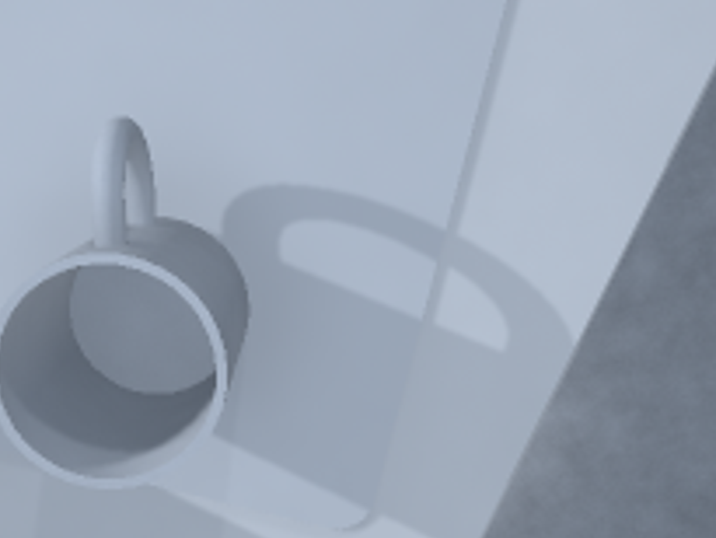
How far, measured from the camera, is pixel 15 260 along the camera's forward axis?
1.145 ft

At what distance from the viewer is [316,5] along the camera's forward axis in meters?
0.338

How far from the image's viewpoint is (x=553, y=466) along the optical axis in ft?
3.914

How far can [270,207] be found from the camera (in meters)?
0.350

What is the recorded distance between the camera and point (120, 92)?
1.116 ft

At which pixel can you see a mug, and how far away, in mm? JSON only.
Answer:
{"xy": [120, 337], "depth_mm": 351}
